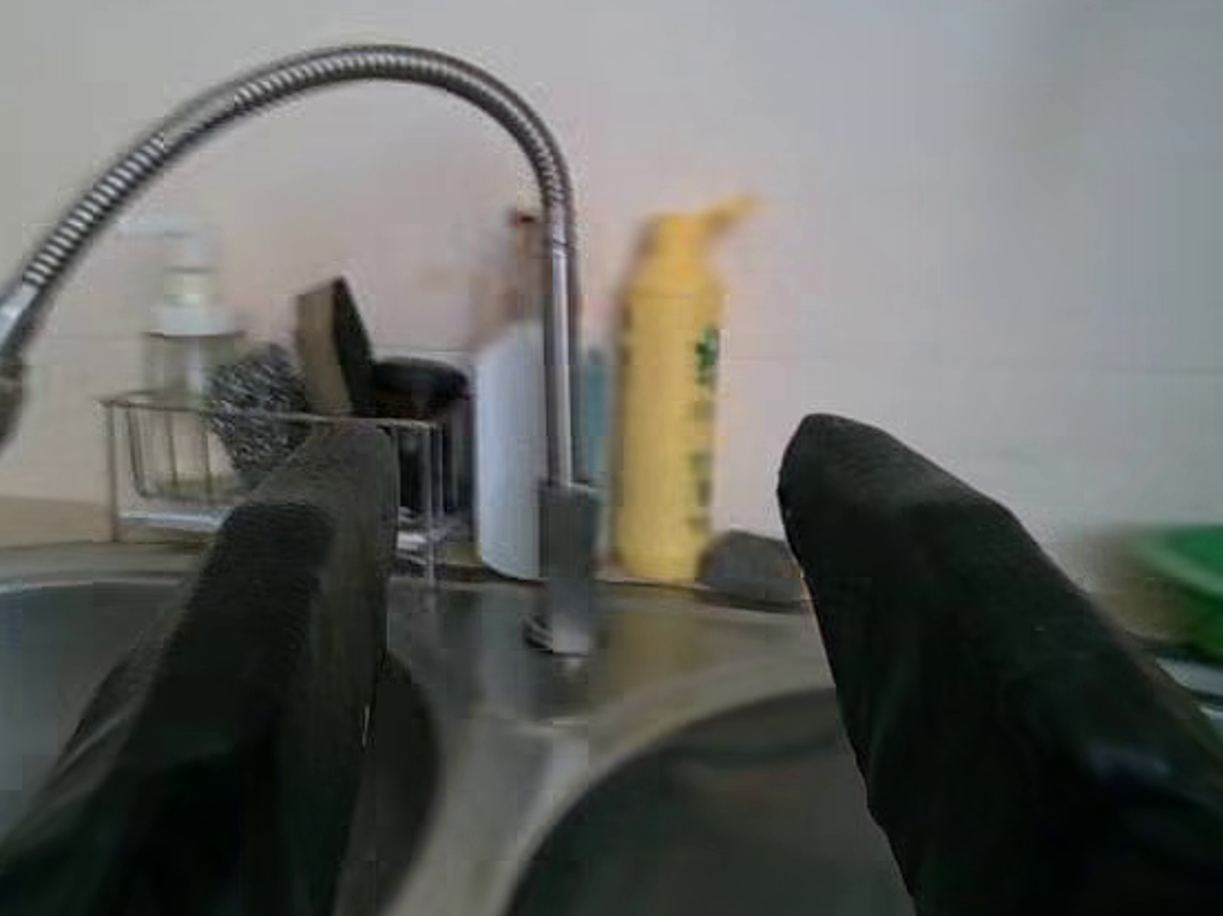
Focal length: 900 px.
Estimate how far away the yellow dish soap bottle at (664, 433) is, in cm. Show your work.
True size ≈ 18.9 cm
Endpoints: (645, 579), (694, 212)
Apparent size = √((694 - 645)² + (579 - 212)²) = 370 px
Depth = focal length × true size / apparent size = 900 × 18.9 / 370 = 46.0 cm
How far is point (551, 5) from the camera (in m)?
0.484
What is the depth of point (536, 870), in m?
0.264
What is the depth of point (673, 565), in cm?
45.8
